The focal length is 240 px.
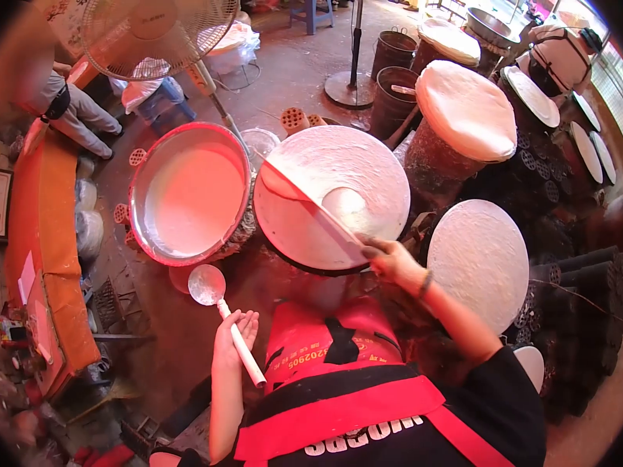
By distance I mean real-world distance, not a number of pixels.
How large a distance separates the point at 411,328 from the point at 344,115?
1.434 metres

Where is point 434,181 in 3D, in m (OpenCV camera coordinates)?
(0.478, -0.204, 0.835)

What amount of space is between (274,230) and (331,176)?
0.187 m

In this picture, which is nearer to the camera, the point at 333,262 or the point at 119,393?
the point at 333,262

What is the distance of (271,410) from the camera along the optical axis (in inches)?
8.43

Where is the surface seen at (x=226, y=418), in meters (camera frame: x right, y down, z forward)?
(-0.144, 0.315, 0.299)

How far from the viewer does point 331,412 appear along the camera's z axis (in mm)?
193

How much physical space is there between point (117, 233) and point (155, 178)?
104.2 cm

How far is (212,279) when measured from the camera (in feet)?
1.750

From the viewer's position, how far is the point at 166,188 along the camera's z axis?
0.833 m

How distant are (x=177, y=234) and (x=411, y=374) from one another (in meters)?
0.868

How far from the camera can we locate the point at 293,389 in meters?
0.237

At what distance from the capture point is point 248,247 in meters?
1.275

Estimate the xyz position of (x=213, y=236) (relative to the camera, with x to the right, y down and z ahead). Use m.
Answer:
(-0.350, 0.010, 0.810)

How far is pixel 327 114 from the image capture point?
61.23 inches

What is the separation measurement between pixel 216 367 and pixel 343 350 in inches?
8.96

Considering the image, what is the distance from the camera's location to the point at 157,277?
137.5 cm

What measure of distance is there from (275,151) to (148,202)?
0.621 m

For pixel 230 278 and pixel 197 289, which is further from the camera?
pixel 230 278

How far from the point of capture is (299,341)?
1.538 ft
